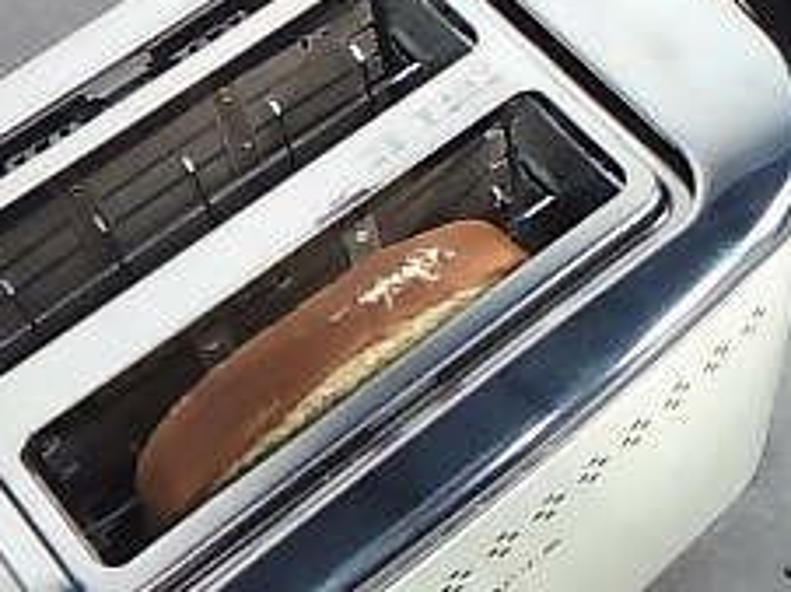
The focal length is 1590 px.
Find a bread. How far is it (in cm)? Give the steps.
Position in the image: (411, 285)
Opposite edges: (137, 488), (491, 224)
Span in the image = sqrt((491 - 137)^2 + (488 - 224)^2) = 442 px
Real span ≈ 9.6 cm
Distance from the camera = focal length * real span / span in the image = 1590 * 9.6 / 442 = 34.5 cm
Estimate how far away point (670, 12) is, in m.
0.376
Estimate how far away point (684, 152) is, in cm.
35.6
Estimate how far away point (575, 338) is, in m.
0.335
